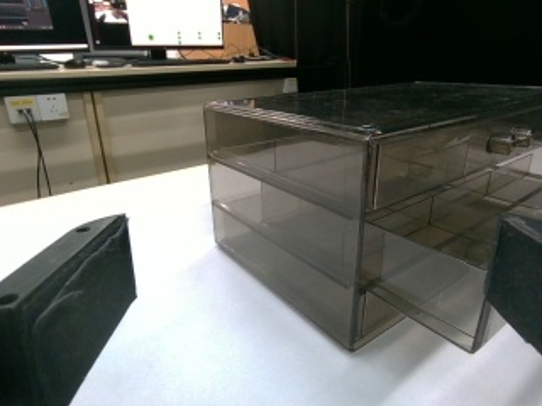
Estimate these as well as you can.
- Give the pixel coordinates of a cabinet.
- x=385, y=185
